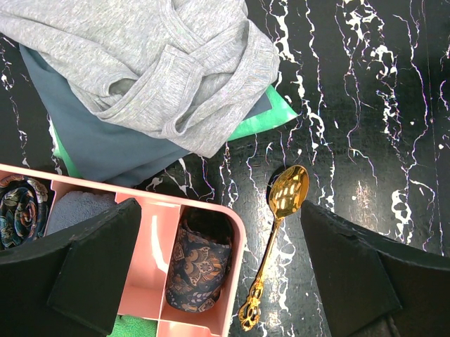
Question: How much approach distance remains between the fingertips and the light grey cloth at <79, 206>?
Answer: Something like 51mm.

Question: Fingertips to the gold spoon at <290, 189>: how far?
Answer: 175mm away.

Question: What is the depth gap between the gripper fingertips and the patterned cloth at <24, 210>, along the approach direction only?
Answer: Still 65mm.

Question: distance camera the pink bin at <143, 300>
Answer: 286mm.

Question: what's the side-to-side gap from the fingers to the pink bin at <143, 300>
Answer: 85mm to the left or so.

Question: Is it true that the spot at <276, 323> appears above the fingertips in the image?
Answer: No.

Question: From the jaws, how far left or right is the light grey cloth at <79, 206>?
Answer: Something like 130mm to the left.

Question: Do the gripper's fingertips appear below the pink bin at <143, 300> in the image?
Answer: No.

